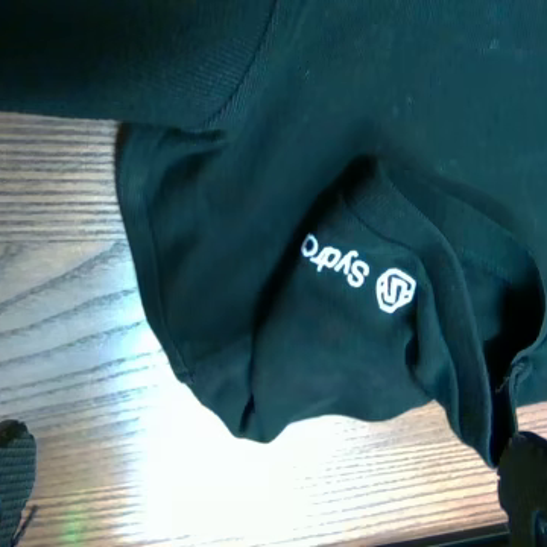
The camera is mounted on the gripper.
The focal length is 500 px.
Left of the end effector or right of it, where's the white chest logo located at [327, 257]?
right
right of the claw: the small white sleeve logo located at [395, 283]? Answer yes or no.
yes
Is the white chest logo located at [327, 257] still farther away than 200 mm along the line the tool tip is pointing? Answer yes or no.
no
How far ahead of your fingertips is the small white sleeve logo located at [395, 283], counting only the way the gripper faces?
around 0.088 m
